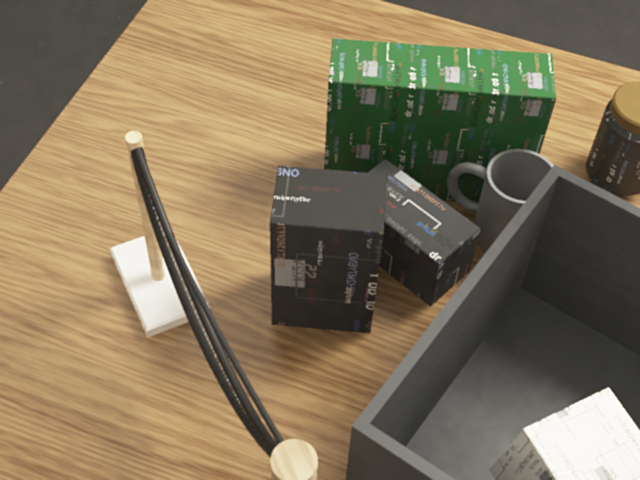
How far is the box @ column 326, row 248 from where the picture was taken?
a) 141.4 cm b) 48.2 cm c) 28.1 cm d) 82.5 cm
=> d
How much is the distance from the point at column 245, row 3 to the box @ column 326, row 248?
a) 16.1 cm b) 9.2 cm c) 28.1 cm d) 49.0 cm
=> d
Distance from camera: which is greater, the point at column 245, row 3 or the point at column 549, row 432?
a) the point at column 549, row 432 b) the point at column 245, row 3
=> b
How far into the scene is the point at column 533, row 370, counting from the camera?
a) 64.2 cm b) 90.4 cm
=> b
